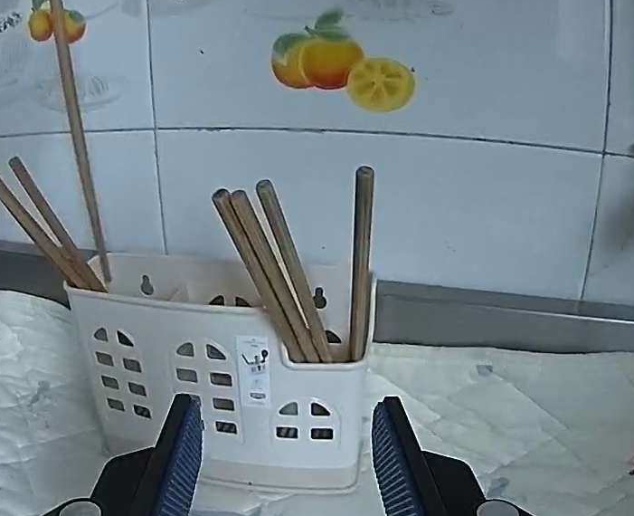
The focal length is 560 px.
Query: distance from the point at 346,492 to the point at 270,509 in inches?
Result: 2.1 inches
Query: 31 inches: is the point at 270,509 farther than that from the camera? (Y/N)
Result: N
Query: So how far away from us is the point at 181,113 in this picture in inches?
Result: 16.0 inches
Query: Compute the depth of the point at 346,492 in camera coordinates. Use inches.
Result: 14.0 inches
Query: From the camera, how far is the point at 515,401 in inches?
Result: 14.7 inches
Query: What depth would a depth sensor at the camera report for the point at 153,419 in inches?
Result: 14.0 inches
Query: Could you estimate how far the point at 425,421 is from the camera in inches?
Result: 15.9 inches
